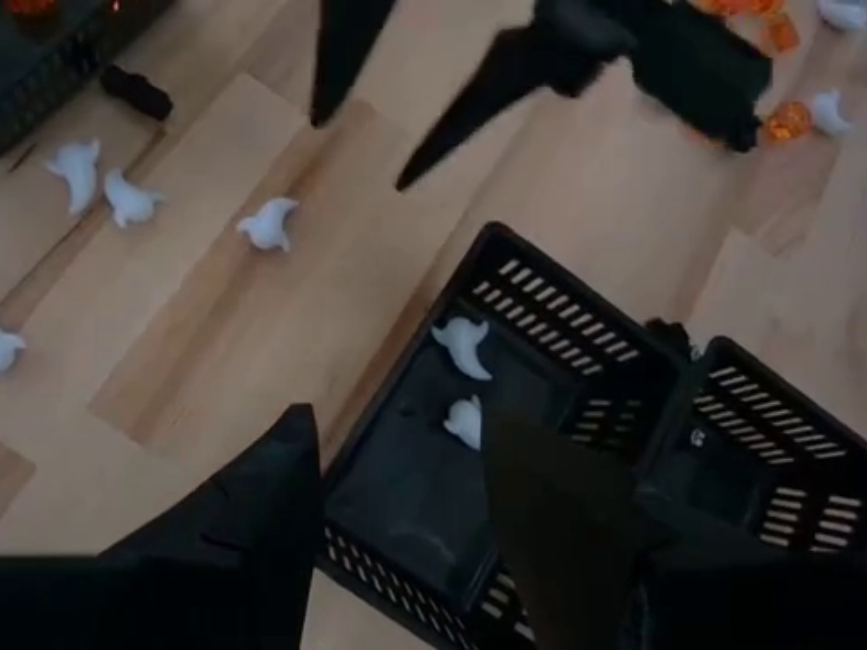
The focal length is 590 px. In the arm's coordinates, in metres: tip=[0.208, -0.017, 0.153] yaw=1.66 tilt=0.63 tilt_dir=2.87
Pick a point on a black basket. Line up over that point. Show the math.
Black basket: pixel (584, 371)
Going straight down, the gripper lands at: (290, 454)
Error right in the picture ≈ 0.142 m
Error up in the picture ≈ 0.041 m
Picture right, in the arm's axes = (cos(yaw), sin(yaw)) = (cos(1.66), sin(1.66)) = (-0.089, 0.996)
Picture up, in the arm's axes = (-sin(yaw), cos(yaw)) = (-0.996, -0.089)
Move = error right × picture right + error up × picture up = 0.142 × (-0.089, 0.996) + 0.041 × (-0.996, -0.089) = (-0.053, 0.138) m
New position = tip + move = (0.208, -0.017) + (-0.053, 0.138) = (0.155, 0.121) m
Length of the move = √((-0.053)² + 0.138²) = 0.148 m
Already lined up (within 0.02 m)? 0.148 ≥ 0.02, so no
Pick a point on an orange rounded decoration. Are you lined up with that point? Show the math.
Orange rounded decoration: pixel (790, 123)
Going straight down, the gripper lands at: (290, 454)
Error right in the picture ≈ 0.305 m
Error up in the picture ≈ 0.205 m
Picture right, in the arm's axes = (cos(yaw), sin(yaw)) = (cos(1.66), sin(1.66)) = (-0.089, 0.996)
Picture up, in the arm's axes = (-sin(yaw), cos(yaw)) = (-0.996, -0.089)
Move = error right × picture right + error up × picture up = 0.305 × (-0.089, 0.996) + 0.205 × (-0.996, -0.089) = (-0.231, 0.286) m
New position = tip + move = (0.208, -0.017) + (-0.231, 0.286) = (-0.023, 0.269) m
Length of the move = √((-0.231)² + 0.286²) = 0.368 m
Lined up (within 0.02 m)? 0.368 ≥ 0.02, so no
